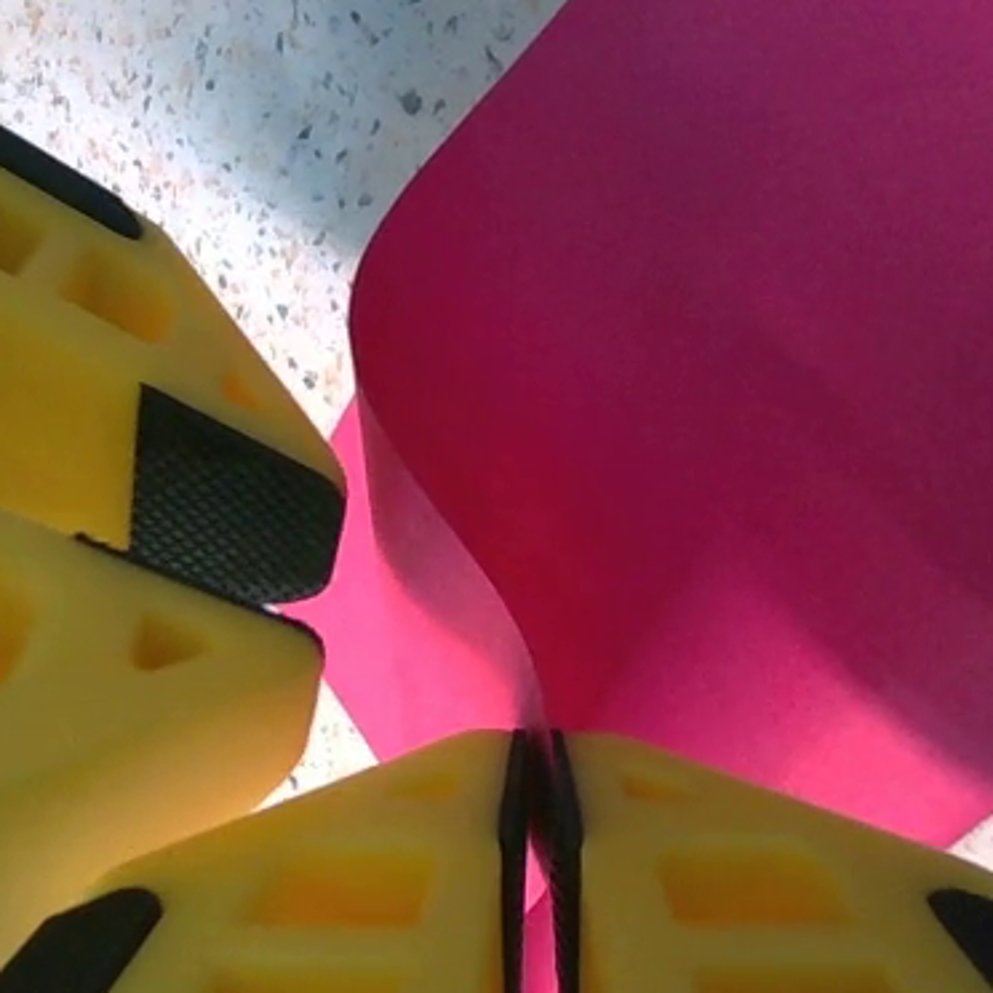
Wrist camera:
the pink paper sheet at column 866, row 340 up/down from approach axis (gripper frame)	3.0 centimeters up
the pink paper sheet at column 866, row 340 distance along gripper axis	3.0 centimeters
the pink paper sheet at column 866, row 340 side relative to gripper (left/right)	Right
